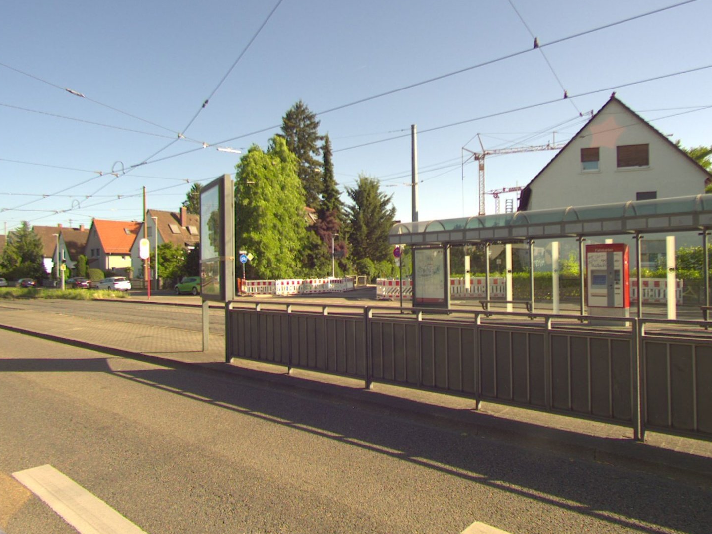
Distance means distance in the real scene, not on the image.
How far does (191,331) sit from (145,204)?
143ft

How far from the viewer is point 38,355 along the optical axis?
9.63 meters

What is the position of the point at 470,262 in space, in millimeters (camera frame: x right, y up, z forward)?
(3582, 126, 15504)

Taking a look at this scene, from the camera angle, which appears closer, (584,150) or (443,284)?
(443,284)

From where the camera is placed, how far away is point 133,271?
219 ft

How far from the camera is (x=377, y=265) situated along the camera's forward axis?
56.9 m

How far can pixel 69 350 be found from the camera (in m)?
10.1

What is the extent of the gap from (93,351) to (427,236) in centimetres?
921

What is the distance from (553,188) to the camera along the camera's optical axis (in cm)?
3017

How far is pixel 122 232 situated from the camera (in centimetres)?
7706

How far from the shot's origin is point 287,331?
265 inches

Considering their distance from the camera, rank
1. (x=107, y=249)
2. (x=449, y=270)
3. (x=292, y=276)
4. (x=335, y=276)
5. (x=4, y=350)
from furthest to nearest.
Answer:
1. (x=107, y=249)
2. (x=335, y=276)
3. (x=292, y=276)
4. (x=449, y=270)
5. (x=4, y=350)

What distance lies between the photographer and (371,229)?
58.2 meters

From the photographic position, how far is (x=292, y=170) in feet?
142

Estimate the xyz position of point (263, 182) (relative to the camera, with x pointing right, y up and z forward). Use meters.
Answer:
(-7.19, 6.43, 38.60)

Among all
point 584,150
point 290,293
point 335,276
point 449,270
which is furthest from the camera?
point 335,276

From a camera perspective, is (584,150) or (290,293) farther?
(290,293)

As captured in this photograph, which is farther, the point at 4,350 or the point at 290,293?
the point at 290,293

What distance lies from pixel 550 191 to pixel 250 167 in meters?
21.9

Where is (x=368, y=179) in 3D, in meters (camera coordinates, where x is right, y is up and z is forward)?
(1.47, 10.28, 59.46)

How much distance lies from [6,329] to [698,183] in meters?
33.1

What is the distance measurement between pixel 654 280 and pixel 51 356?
68.3 feet

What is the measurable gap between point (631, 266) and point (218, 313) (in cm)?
1441
